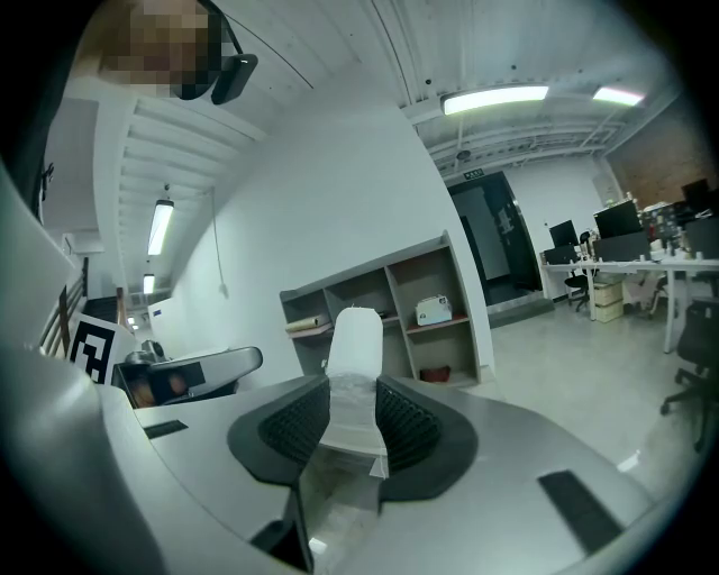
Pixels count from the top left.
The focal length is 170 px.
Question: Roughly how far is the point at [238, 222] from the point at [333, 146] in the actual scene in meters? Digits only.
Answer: 1.01

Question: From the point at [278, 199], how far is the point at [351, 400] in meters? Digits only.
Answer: 1.26

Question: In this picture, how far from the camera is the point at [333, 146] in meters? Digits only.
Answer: 0.81

